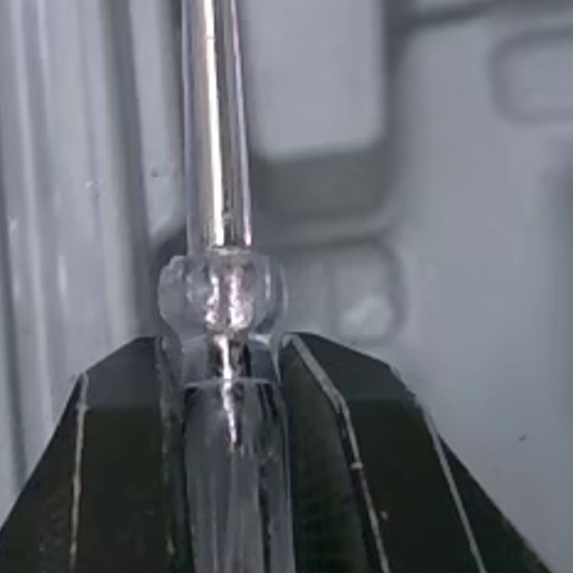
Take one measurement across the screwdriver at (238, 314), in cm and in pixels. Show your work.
True size ≈ 1.2 cm
Endpoints: (169, 320), (279, 312)
Size in the image = √((279 - 169)² + (320 - 312)²) = 110 px
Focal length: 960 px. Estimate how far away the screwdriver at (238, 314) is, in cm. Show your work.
Depth = focal length × true size / size in the image = 960 × 1.2 / 110 = 10.5 cm
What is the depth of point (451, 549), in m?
0.065
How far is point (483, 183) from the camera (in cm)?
11.2
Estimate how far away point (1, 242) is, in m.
0.116
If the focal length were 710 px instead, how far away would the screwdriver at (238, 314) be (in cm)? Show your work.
Depth = focal length × true size / size in the image = 710 × 1.2 / 110 = 7.7 cm
